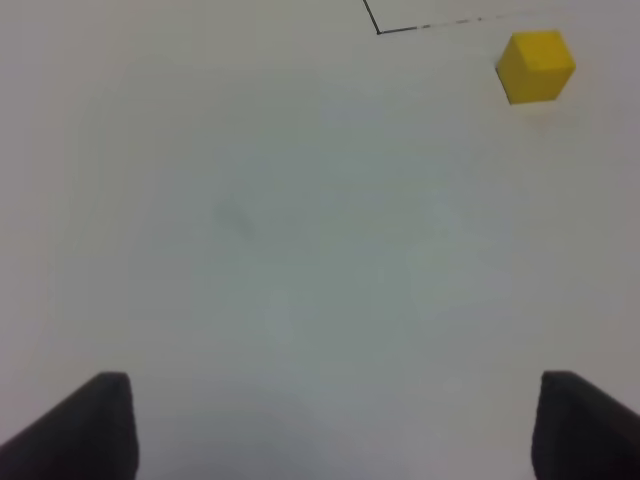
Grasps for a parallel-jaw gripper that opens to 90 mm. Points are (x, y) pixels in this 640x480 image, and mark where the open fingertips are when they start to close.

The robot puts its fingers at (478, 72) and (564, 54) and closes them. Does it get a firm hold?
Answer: Yes

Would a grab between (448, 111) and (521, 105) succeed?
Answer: No

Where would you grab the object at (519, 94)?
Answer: [[488, 52], [567, 109]]

